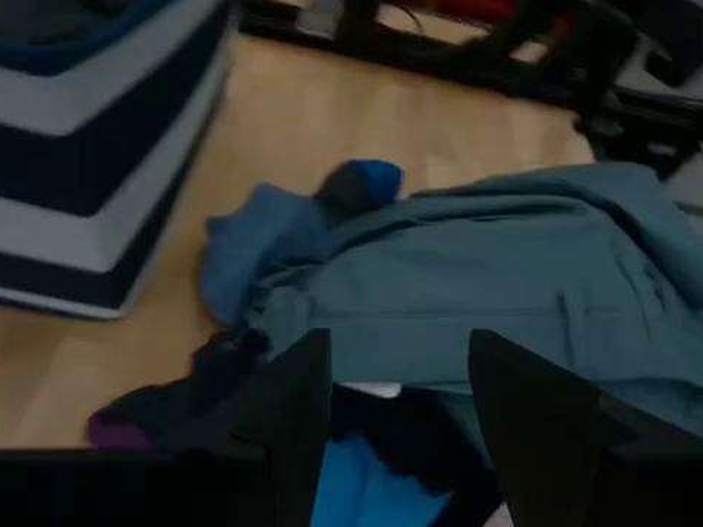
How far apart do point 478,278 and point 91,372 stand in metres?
0.294

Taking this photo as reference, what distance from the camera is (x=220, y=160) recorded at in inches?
20.44

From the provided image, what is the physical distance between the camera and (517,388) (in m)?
0.079

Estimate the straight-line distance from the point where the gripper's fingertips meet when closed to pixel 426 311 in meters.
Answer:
0.169

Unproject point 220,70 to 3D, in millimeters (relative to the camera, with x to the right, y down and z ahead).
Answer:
(-119, -174, 431)

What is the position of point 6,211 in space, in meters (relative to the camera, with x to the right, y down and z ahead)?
(-0.186, -0.028, 0.257)

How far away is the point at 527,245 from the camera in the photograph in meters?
0.291

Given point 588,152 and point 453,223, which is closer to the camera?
point 453,223

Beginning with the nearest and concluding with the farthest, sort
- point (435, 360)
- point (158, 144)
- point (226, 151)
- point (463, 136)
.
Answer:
point (435, 360), point (158, 144), point (226, 151), point (463, 136)

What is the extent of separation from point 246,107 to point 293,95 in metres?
0.067

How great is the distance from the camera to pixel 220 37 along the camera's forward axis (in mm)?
368

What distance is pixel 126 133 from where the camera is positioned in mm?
262

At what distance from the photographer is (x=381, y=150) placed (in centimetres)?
58.1

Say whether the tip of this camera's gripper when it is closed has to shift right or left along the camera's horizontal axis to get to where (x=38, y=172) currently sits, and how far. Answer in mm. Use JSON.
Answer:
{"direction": "left", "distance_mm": 160}

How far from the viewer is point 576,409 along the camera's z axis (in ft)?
0.219

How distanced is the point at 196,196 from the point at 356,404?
0.305 meters

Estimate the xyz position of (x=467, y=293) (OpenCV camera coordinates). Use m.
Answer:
(0.069, 0.018, 0.279)

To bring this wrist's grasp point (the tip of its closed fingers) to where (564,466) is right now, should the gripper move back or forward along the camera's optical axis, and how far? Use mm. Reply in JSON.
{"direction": "back", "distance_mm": 43}

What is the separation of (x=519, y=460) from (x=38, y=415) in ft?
1.201

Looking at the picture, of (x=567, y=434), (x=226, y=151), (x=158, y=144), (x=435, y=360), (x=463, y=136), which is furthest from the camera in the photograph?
(x=463, y=136)

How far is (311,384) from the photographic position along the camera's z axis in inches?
3.11

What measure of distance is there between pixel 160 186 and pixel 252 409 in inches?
12.80

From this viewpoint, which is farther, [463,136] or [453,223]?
[463,136]

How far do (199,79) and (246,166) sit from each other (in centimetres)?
17.2

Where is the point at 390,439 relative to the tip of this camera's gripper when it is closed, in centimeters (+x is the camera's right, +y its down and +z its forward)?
(1.0, 7.9, 15.5)

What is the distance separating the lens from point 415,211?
1.058 feet

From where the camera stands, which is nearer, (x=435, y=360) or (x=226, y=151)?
(x=435, y=360)
